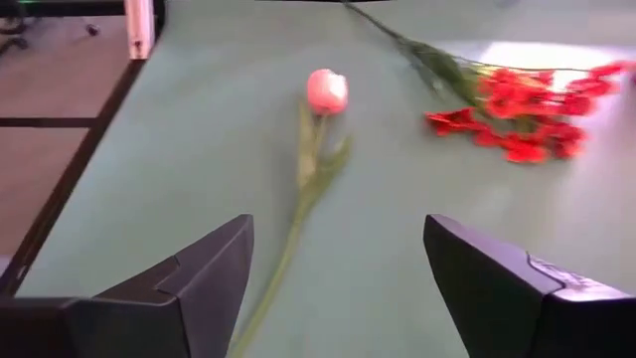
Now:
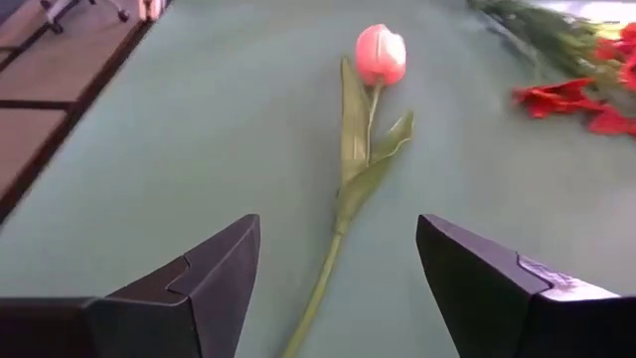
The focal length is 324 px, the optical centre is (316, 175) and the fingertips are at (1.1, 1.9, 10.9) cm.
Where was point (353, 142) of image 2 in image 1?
[306, 160]
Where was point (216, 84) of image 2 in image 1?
[201, 114]
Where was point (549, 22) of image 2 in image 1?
[447, 63]
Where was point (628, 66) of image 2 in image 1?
[495, 99]
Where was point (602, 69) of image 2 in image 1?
[483, 100]
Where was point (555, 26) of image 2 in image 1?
[451, 67]
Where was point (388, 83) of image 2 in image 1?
[332, 113]
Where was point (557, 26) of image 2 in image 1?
[453, 67]
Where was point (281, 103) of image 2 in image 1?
[251, 130]
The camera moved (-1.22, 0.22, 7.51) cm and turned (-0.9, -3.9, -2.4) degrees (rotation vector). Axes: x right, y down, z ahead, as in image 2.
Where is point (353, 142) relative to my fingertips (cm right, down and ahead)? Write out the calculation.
Match in image 1: (306, 160)
Lens distortion: small
With the camera's turn undone = (306, 160) rotated by (0.9, 3.9, 2.4) degrees = (329, 155)
Disparity in x = 329 - 353 = -24 px
Pixels from centre = 329 - 316 = 13 px
Depth = (focal length * move right - pixels from centre * move ahead) / disparity = (324 * (-1.22) - 13 * 7.51) / (-24) = (-395.28 - 97.63) / (-24) = -492.91 / (-24) = 20.5 cm
Right of the camera = (x - centre x) * depth / focal length = (353 - 316) * 20.5 / 324 = 2.3 cm
Down from the camera = (y - centre y) * depth / focal length = (142 - 175) * 20.5 / 324 = -2.1 cm
Offset = (right, down, depth) - fingertips = (2.3, -2.1, 20.5) - (1.1, 1.9, 10.9) = (1.2, -4.0, 9.6) cm
Would the fingertips close on that exact spot? no
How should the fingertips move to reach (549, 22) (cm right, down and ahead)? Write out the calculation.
Match in image 1: (447, 63)
Lens distortion: small
With the camera's turn undone = (447, 63) rotated by (0.9, 3.9, 2.4) degrees = (479, 60)
Disparity in x = 479 - 549 = -70 px
Pixels from centre = 479 - 316 = 163 px
Depth = (focal length * move right - pixels from centre * move ahead) / disparity = (324 * (-1.22) - 163 * 7.51) / (-70) = (-395.28 - 1224.13) / (-70) = -1619.41 / (-70) = 23.1 cm
Right of the camera ≈ 16.8 cm
Down from the camera ≈ -11.1 cm
Offset = (right, down, depth) - fingertips = (16.8, -11.1, 23.1) - (1.1, 1.9, 10.9) = (15.7, -13.0, 12.2) cm
Would the fingertips close on that exact spot? no
